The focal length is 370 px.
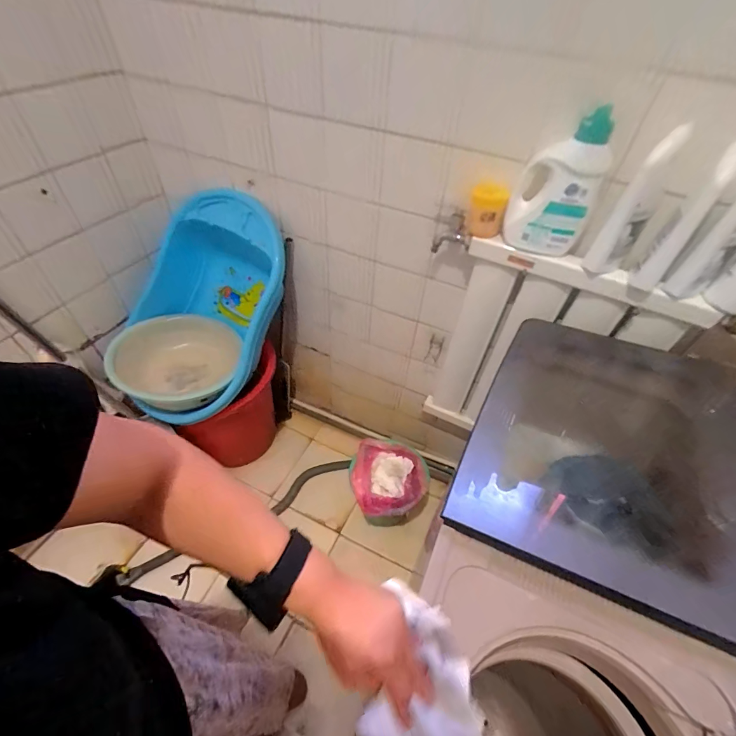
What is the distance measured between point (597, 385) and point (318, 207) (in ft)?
2.809

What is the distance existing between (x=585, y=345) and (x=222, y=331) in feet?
3.926

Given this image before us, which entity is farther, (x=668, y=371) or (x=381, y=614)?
(x=668, y=371)

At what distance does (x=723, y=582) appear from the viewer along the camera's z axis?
2.187 ft

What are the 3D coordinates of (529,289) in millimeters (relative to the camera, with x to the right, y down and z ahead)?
(369, -176, 860)

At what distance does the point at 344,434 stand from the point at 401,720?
1427 millimetres

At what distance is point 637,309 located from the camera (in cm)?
77.1

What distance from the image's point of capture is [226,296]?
55.13 inches

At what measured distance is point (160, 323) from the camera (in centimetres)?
135.3

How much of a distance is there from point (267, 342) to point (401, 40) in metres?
0.874

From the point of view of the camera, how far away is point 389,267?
3.452ft

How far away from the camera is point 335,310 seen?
51.31 inches

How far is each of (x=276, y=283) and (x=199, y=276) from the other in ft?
1.639

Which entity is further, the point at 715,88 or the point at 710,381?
the point at 710,381

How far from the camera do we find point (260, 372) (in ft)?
4.441

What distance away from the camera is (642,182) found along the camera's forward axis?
63.8 cm

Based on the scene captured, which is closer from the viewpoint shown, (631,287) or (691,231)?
(691,231)

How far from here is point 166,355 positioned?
54.51 inches

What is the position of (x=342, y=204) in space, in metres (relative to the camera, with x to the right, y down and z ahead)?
(-0.070, -0.445, 1.047)

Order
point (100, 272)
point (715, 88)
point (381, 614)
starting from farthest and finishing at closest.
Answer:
1. point (100, 272)
2. point (715, 88)
3. point (381, 614)

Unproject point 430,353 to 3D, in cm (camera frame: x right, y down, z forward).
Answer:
(20.0, -4.4, 119.3)

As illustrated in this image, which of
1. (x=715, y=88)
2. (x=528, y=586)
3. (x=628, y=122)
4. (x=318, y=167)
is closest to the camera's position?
(x=528, y=586)

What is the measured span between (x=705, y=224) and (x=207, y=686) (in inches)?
42.21
